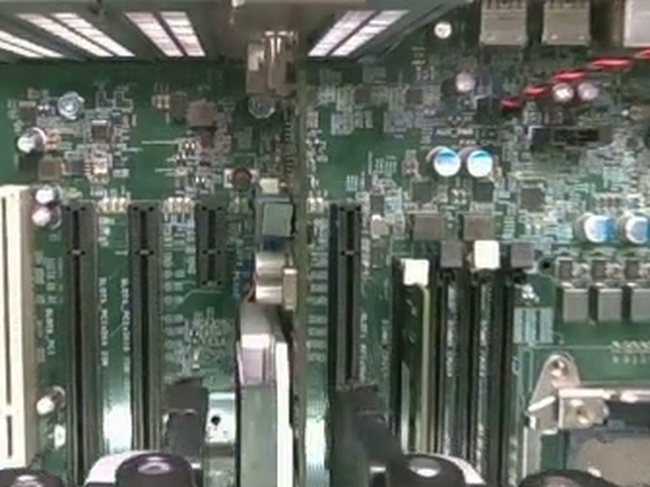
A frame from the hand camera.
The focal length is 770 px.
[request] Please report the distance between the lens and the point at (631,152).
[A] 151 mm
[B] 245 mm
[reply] [B]
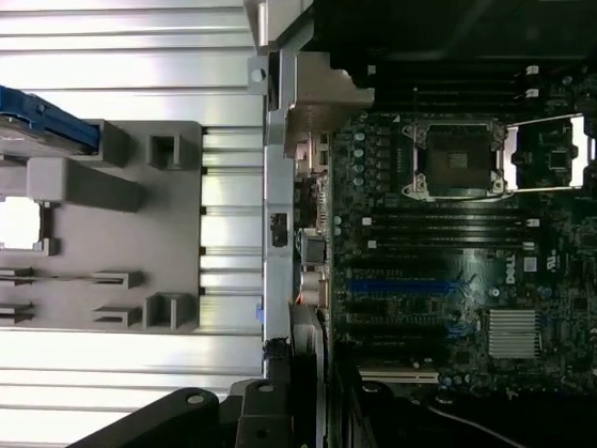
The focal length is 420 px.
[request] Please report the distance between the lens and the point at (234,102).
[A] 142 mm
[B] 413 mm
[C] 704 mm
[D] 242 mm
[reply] [B]
